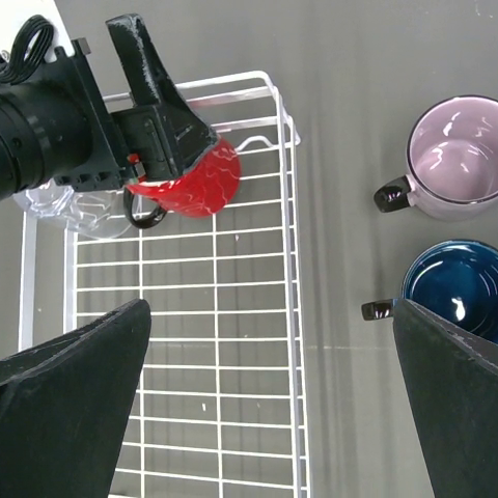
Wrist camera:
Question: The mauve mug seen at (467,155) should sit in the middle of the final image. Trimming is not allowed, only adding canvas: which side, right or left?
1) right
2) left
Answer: 1) right

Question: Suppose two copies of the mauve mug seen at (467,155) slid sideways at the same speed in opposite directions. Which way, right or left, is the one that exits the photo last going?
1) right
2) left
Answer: 2) left

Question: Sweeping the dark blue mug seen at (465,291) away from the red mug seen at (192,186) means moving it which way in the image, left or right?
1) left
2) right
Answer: 2) right

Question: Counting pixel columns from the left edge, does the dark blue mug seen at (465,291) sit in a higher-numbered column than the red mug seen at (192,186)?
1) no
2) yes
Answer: 2) yes

